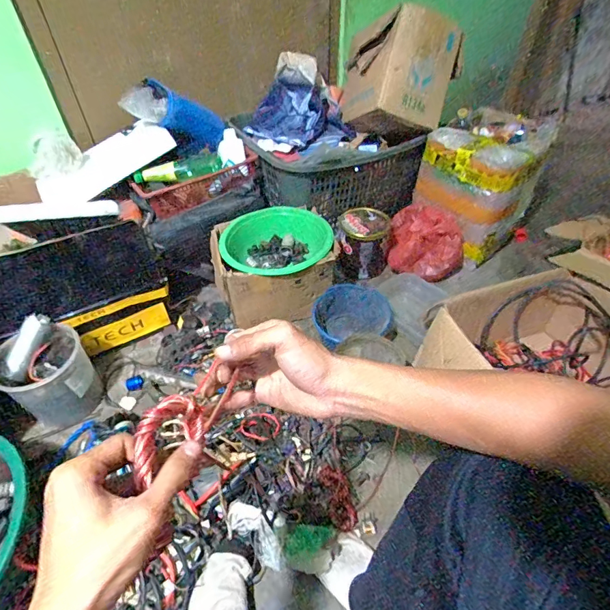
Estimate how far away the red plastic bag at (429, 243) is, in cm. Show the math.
Endpoints: (425, 204), (425, 281)
True span ≈ 23.1 cm
Span in the image = 281 - 204 = 77 px
Focal length ≈ 400 px
Depth = focal length × true span / span in the image = 400 × 23.1 / 77 = 120.0 cm
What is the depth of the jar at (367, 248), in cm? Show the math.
Endpoints: (363, 207), (363, 280)
True span ≈ 21.9 cm
Span in the image = 280 - 207 = 73 px
Depth = focal length × true span / span in the image = 400 × 21.9 / 73 = 120.0 cm
